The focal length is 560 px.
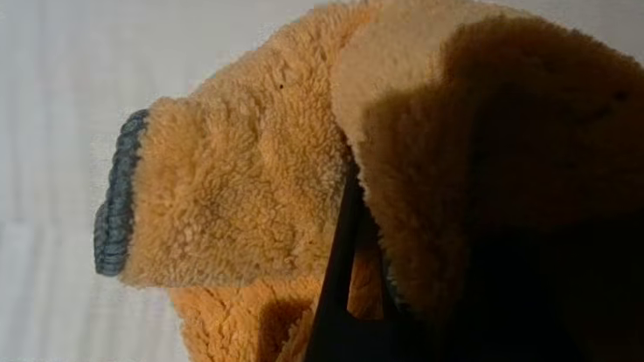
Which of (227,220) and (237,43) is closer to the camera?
(227,220)

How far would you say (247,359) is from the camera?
12.3cm

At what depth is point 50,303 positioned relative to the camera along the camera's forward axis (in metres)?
0.17

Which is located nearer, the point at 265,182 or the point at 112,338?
the point at 265,182

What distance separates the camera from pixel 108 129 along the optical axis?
0.16 meters

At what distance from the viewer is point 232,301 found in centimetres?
12.6

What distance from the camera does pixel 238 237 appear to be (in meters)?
0.12

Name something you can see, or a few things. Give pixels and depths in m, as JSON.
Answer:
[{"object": "cloth", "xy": [247, 187], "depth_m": 0.117}]

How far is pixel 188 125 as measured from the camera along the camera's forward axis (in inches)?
4.61

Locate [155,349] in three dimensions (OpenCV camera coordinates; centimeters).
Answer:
(-4.5, 4.6, 16.0)

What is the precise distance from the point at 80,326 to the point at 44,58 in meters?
0.08

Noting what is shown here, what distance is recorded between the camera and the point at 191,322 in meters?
0.13

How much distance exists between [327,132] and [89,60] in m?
0.08

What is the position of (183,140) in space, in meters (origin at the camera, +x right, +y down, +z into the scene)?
(-0.028, -0.008, 0.117)

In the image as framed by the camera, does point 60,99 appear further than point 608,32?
Yes

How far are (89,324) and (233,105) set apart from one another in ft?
0.28

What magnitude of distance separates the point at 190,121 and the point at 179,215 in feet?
0.06

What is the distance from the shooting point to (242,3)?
0.498 ft
